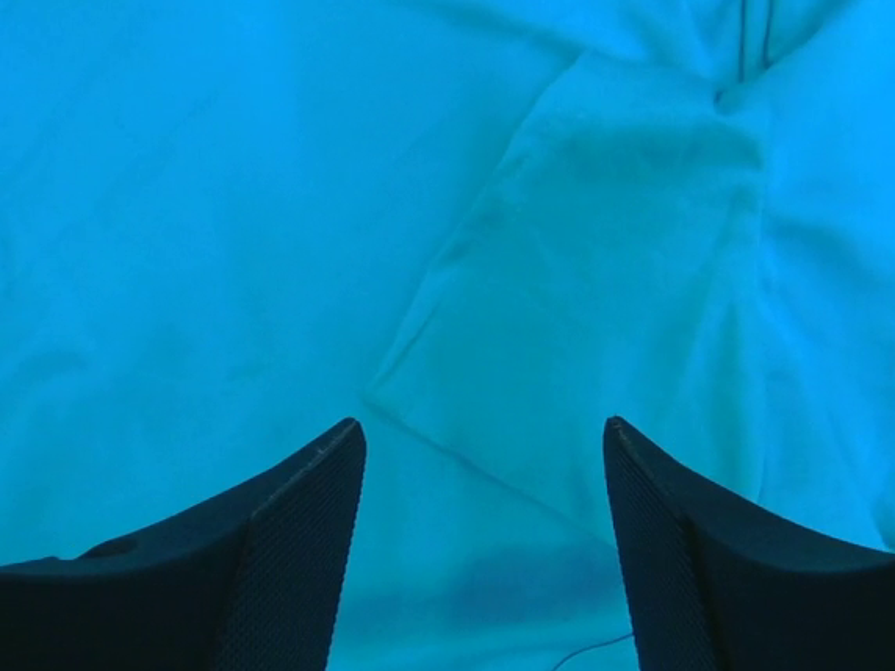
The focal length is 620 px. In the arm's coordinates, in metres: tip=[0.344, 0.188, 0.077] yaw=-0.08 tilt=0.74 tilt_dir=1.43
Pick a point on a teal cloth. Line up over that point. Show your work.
Teal cloth: at (474, 213)
Where the gripper would land: (478, 386)
Offset right in the picture ~ -0.001 m
Offset up in the picture ~ 0.057 m
Picture right, in the arm's axes = (cos(yaw), sin(yaw)) = (cos(-0.08), sin(-0.08)) = (0.997, -0.080)
Picture up, in the arm's axes = (-sin(yaw), cos(yaw)) = (0.080, 0.997)
Move = offset right * picture right + offset up * picture up = -0.001 * (0.997, -0.080) + 0.057 * (0.080, 0.997) = (0.004, 0.057) m
Target = tip + move = (0.344, 0.188) + (0.004, 0.057) = (0.348, 0.245) m
Length of the move = sqrt(0.004**2 + 0.057**2) = 0.057 m
Lined up before the move (within 0.02 m)? 0.057 >= 0.02, so no
